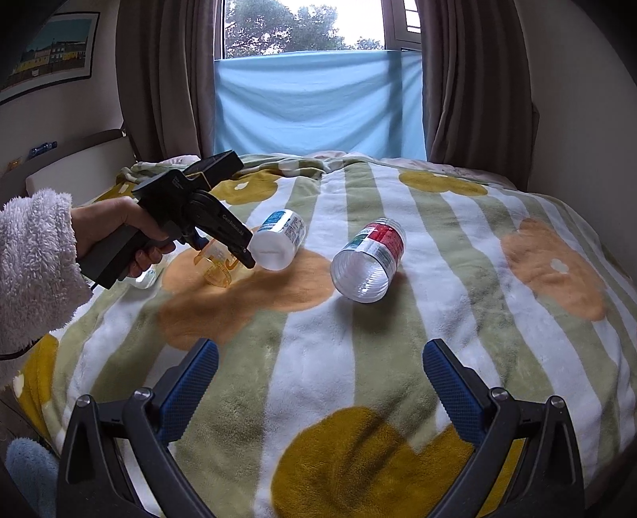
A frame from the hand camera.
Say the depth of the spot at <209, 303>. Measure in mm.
280 mm

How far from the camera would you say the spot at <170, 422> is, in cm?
6.3 cm

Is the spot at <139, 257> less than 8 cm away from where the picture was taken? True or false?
False

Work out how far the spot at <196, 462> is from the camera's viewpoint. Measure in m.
0.127 m

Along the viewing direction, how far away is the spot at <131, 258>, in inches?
7.3 in

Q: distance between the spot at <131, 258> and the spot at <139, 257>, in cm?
1.0 cm

